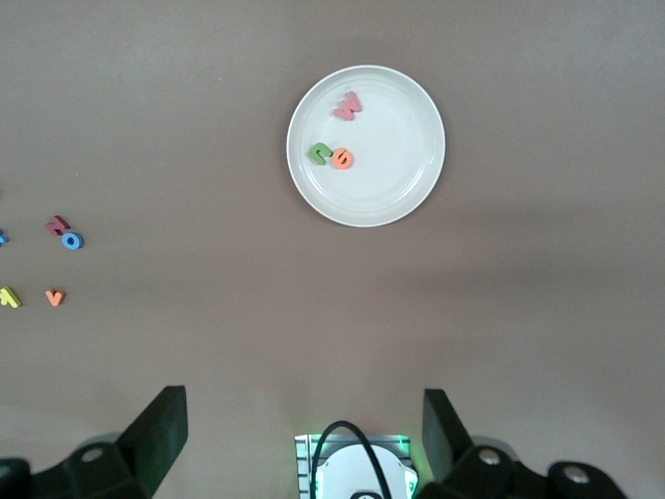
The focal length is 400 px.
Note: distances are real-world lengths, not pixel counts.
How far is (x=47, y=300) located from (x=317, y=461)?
1.659 feet

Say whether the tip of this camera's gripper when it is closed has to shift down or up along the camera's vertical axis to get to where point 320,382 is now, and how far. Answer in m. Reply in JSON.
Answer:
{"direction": "down", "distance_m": 0.150}

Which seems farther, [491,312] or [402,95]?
[491,312]

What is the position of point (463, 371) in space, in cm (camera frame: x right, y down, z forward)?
(20.3, 19.0, 63.0)

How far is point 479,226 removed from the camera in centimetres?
55.4

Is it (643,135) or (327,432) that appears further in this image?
(327,432)

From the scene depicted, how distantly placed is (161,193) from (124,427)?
0.42 m

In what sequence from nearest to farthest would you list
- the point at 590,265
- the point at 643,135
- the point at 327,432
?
the point at 643,135 → the point at 590,265 → the point at 327,432

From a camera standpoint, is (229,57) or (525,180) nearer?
(229,57)

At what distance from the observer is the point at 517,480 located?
0.326ft

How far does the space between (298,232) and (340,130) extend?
15.0 cm

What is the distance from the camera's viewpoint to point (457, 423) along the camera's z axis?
12.2cm

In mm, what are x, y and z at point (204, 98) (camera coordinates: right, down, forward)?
(-167, -195, 511)

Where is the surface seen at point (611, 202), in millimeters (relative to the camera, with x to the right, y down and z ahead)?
(374, -66, 539)

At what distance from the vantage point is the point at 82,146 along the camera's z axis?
1.752 ft

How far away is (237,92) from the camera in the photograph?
507mm

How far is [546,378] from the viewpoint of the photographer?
63.0cm

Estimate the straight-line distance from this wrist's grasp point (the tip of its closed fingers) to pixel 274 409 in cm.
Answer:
54.8

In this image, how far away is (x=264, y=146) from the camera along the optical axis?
528mm

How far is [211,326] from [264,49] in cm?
40.0

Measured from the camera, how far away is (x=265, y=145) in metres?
0.53

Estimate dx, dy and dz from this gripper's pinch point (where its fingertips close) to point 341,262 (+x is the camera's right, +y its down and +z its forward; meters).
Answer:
(0.020, -0.044, 0.414)

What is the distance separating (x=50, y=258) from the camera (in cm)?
58.8

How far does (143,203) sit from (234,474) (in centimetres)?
50.0

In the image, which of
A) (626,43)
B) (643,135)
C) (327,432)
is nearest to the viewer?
(626,43)

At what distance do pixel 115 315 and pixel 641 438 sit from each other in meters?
0.87

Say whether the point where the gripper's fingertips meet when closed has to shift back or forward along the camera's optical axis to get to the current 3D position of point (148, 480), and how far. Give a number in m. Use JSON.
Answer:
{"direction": "back", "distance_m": 0.045}
